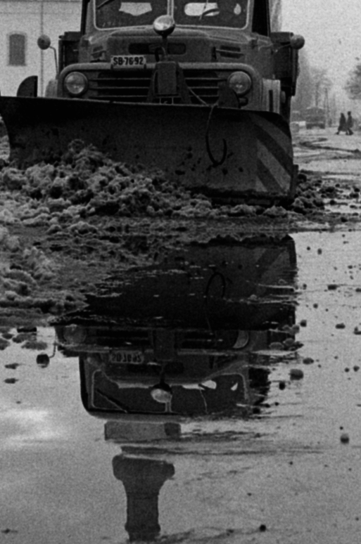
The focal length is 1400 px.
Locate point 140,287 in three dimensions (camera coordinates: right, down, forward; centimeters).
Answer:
(-22, 9, 757)

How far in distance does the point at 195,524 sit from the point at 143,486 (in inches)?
14.4

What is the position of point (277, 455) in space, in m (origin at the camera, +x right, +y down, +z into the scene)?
(0.27, 0.51, 3.92)

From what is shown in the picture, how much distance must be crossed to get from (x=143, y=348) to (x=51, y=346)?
1.24ft

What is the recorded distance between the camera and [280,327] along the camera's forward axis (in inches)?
247

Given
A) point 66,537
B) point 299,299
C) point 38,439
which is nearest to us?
point 66,537

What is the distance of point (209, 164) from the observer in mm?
12068

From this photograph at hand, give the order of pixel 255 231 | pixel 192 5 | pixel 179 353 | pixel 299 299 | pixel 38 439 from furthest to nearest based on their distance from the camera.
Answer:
pixel 192 5
pixel 255 231
pixel 299 299
pixel 179 353
pixel 38 439

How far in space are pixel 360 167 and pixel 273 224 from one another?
13569 mm

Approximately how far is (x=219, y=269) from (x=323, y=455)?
4605mm

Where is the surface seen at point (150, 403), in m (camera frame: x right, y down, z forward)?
(-0.10, 0.43, 4.58)

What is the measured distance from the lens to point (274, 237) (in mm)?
10545

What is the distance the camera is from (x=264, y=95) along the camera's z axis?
42.4 feet

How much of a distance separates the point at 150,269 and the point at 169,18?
4963 mm

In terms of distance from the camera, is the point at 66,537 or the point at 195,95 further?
the point at 195,95

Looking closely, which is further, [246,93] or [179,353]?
[246,93]

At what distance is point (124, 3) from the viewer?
13.8m

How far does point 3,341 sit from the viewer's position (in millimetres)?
5808

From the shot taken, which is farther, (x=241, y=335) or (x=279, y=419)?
(x=241, y=335)

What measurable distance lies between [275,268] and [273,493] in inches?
201

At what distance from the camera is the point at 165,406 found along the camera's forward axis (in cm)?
453

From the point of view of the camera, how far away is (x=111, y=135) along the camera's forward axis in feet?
40.2

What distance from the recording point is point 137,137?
1217cm
